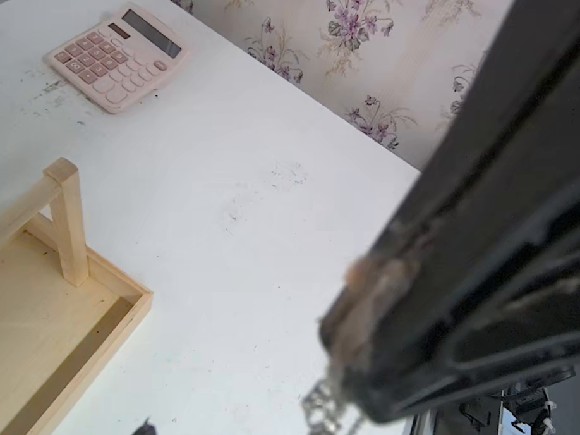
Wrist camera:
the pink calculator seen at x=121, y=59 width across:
14.9 centimeters
